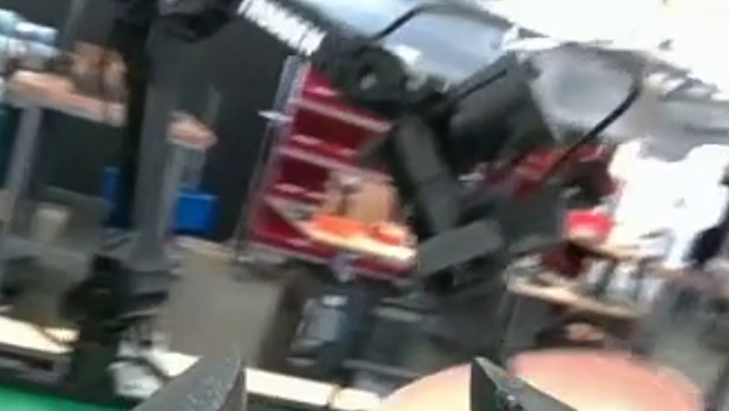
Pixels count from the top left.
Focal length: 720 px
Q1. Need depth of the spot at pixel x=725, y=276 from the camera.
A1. 3.51 m.

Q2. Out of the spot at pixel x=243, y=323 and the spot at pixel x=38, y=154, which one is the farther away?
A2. The spot at pixel x=243, y=323.

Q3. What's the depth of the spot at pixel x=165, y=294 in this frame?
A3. 0.71 m.

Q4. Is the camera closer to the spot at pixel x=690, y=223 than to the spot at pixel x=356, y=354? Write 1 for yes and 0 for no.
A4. 0

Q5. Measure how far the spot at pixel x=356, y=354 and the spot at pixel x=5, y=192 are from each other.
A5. 1.49 m.

